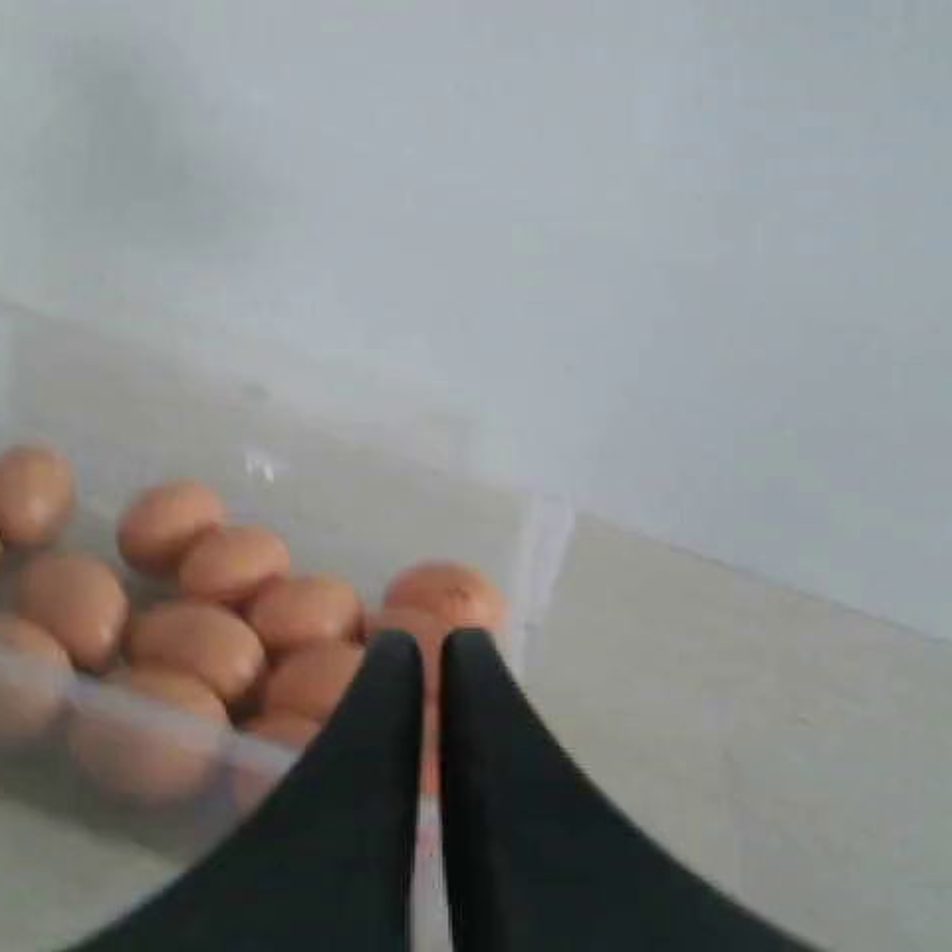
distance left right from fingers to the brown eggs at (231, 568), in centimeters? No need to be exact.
Relative to the jaws, the side-to-side position of the brown eggs at (231, 568) is 9cm to the left.

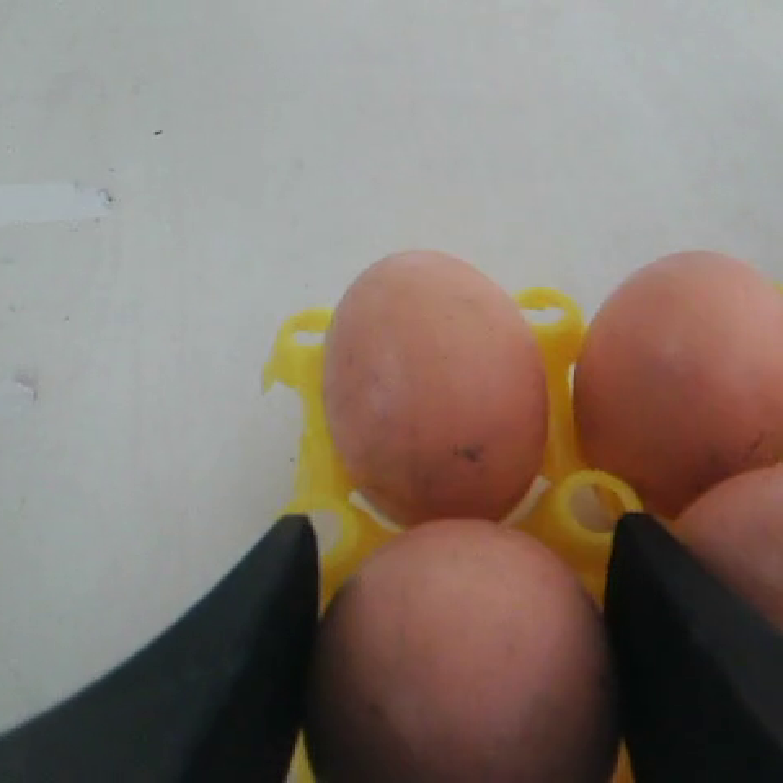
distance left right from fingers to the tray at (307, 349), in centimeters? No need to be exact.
Relative to the jaws, the side-to-side position of the tray at (307, 349) is 3cm to the left.

